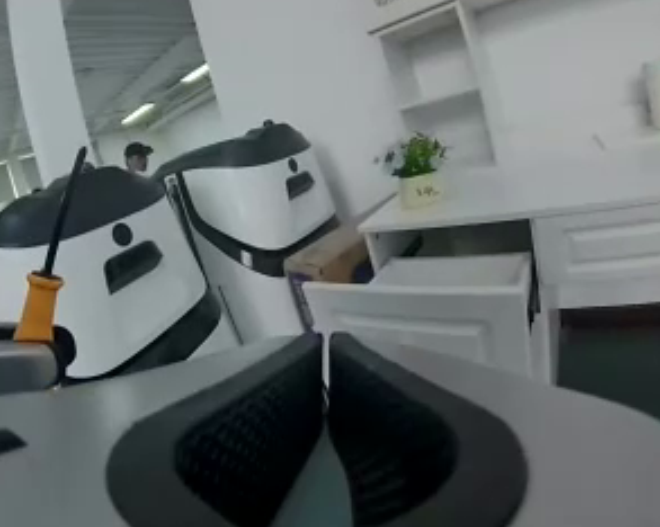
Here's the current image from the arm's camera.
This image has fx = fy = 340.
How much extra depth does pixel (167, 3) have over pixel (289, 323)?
~1.13 m
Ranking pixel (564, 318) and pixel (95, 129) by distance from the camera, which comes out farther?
pixel (95, 129)
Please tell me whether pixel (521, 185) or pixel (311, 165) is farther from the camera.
pixel (311, 165)
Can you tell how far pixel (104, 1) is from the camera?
~1.86 m
